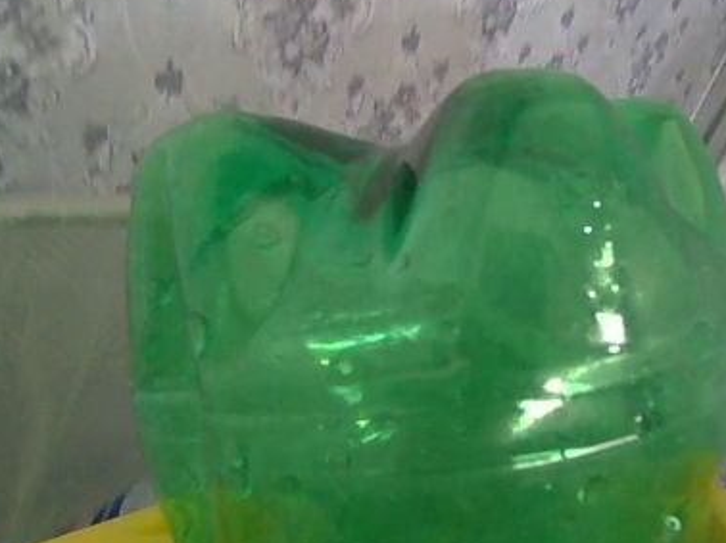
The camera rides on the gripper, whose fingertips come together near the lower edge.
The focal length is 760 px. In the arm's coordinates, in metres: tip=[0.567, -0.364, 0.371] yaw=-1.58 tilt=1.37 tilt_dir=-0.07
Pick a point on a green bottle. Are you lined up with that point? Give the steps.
Green bottle: pixel (440, 377)
Going straight down, the gripper lands at: (471, 531)
Gap right in the picture ≈ -0.012 m
Gap up in the picture ≈ -0.009 m (measured parallel to the ground, though from here the point appears above the landing spot)
Picture right, in the arm's axes = (cos(yaw), sin(yaw)) = (cos(-1.58), sin(-1.58)) = (-0.009, -1.000)
Picture up, in the arm's axes = (-sin(yaw), cos(yaw)) = (1.000, -0.009)
Move = gap right × picture right + gap up × picture up = -0.012 × (-0.009, -1.000) + (-0.009) × (1.000, -0.009) = (-0.009, 0.012) m
New position = tip + move = (0.567, -0.364) + (-0.009, 0.012) = (0.558, -0.352) m
Length of the move = √((-0.009)² + 0.012²) = 0.015 m
Lined up (within 0.02 m)? 0.015 < 0.02, so yes
